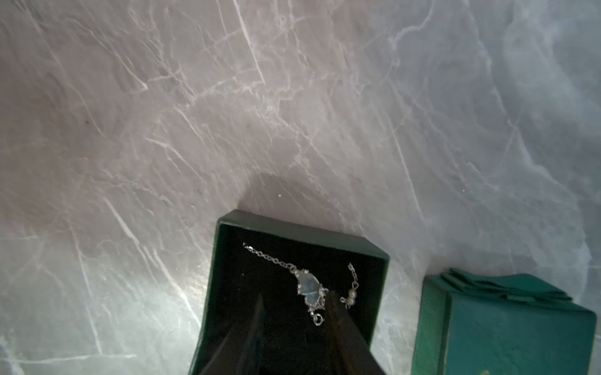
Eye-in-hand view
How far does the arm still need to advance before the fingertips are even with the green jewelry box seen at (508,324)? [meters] About 0.009 meters
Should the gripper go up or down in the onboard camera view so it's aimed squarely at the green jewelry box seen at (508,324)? Down
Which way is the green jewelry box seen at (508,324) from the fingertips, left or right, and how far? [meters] Right: 0.116 meters
